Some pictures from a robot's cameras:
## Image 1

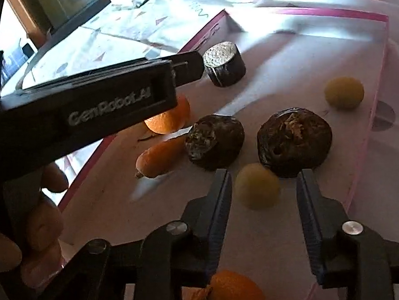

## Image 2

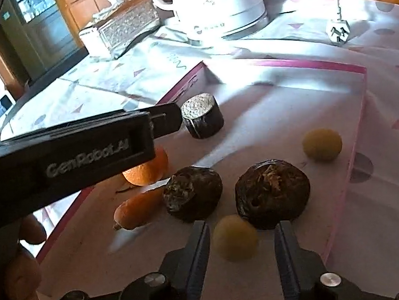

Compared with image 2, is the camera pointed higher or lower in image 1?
lower
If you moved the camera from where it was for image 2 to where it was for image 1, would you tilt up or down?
down
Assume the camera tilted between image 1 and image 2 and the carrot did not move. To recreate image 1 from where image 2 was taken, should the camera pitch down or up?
down
